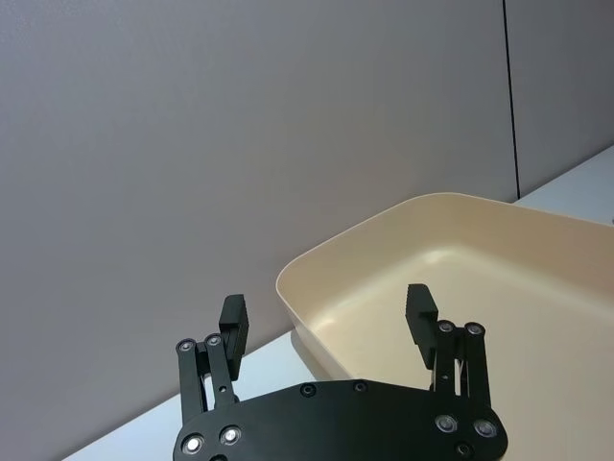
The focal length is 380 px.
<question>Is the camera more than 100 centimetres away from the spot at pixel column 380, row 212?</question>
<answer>No</answer>
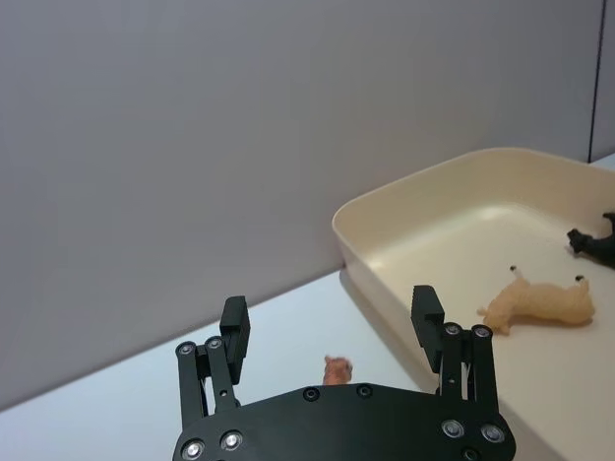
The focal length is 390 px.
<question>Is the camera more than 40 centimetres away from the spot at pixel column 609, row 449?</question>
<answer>No</answer>
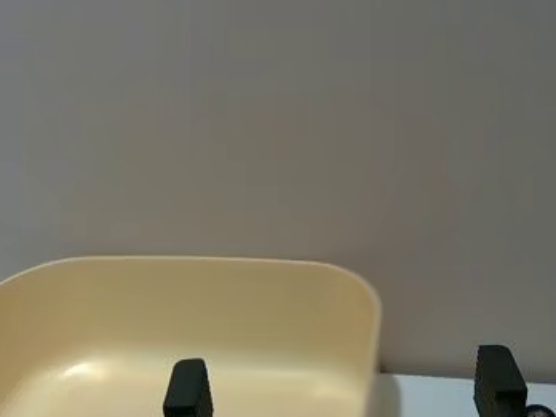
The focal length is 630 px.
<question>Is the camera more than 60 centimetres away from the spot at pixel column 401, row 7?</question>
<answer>No</answer>
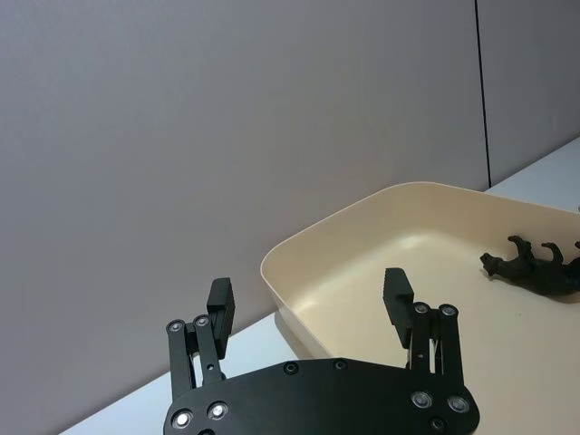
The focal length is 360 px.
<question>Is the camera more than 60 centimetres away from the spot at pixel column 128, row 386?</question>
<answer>No</answer>
